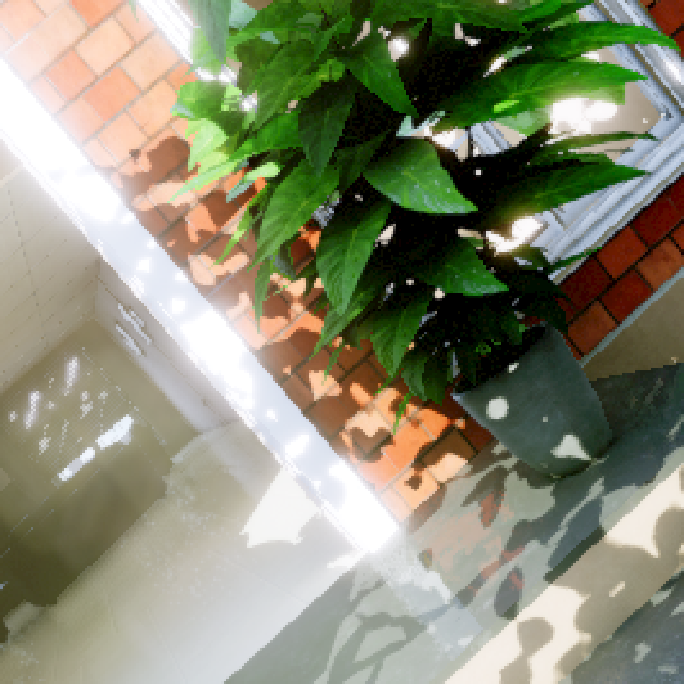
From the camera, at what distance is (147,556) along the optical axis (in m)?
6.15

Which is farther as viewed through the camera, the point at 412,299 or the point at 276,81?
the point at 412,299

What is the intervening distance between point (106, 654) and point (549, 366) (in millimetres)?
3051

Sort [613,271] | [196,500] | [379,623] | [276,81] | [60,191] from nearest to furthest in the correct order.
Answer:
[276,81] < [379,623] < [60,191] < [613,271] < [196,500]

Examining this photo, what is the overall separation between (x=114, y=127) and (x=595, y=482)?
1.80m

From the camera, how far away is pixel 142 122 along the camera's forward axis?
277 centimetres

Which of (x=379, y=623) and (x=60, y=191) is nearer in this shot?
(x=379, y=623)

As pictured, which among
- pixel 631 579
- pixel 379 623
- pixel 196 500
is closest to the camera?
pixel 631 579

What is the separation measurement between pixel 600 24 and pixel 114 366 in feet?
42.5

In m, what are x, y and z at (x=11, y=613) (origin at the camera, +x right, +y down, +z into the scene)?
(-4.67, 3.83, 10.65)

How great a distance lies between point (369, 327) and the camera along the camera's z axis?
8.40ft

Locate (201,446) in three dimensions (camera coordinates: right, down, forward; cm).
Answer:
(-204, 151, 1172)

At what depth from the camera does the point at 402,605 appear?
2.21 meters

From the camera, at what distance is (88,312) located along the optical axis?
44.5 feet

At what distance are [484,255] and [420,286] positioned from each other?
45 cm

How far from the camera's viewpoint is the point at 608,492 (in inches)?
81.0

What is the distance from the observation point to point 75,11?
9.07 ft

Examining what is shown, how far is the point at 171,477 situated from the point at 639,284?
8.69 meters

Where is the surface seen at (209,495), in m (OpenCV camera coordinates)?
(-1.11, 1.28, 6.72)

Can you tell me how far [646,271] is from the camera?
3241 mm

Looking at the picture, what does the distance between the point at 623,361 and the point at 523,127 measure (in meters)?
0.95

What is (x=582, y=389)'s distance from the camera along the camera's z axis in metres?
2.24
